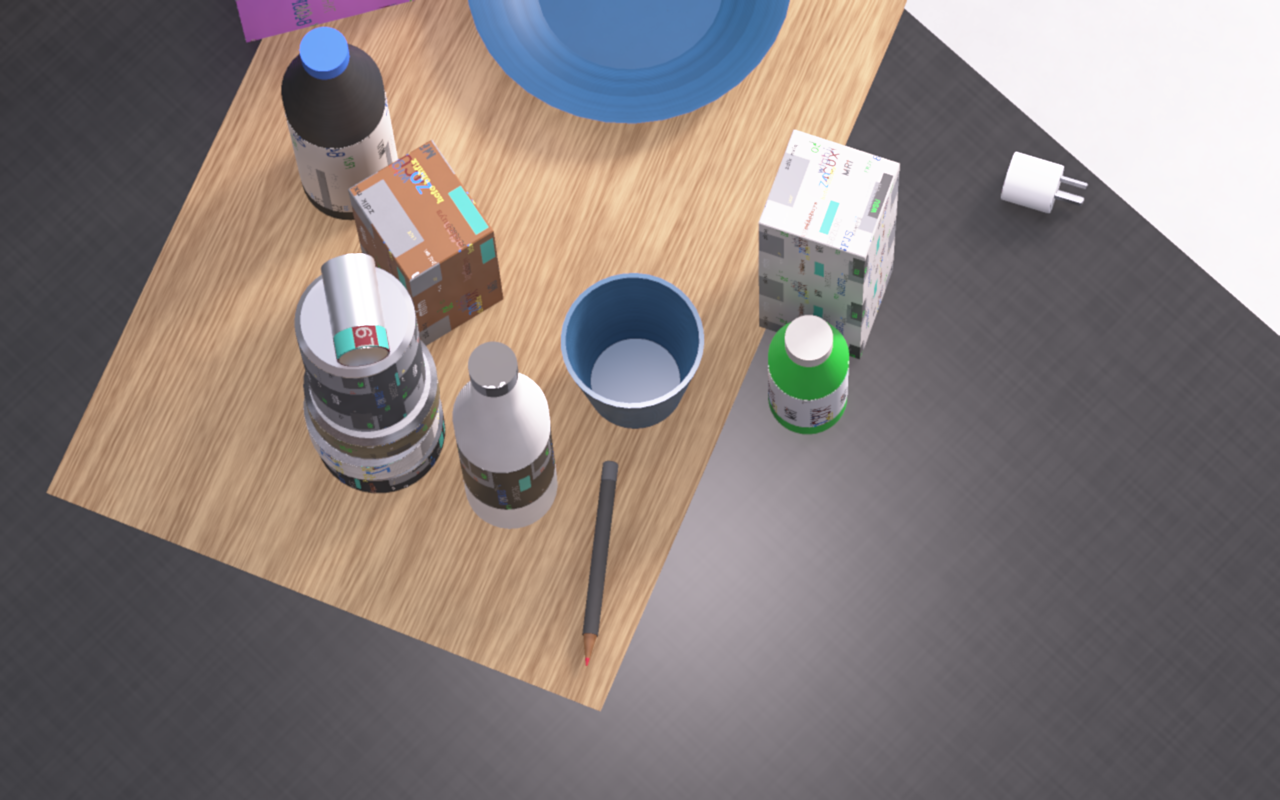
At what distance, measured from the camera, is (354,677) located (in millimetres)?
3174

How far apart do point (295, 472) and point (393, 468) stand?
0.088m

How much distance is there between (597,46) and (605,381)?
0.779 feet

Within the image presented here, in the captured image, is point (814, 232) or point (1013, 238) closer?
point (814, 232)

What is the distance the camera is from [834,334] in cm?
314.8

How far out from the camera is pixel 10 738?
3166 millimetres

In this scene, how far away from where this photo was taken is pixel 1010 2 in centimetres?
427.8

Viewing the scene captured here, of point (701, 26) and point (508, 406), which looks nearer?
point (508, 406)

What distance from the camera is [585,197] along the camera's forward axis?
327.9 centimetres

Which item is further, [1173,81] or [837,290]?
[1173,81]

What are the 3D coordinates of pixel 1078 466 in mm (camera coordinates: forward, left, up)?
(3209, -284, -43)

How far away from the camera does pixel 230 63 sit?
3317mm

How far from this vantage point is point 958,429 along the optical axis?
3.219m

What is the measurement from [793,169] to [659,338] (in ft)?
0.660

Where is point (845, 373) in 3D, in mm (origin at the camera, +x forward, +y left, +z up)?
(3154, -131, 17)

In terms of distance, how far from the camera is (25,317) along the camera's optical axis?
10.698 ft

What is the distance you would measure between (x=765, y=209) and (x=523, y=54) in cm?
29.6

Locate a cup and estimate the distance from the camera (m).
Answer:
[632, 347], 3.239 m
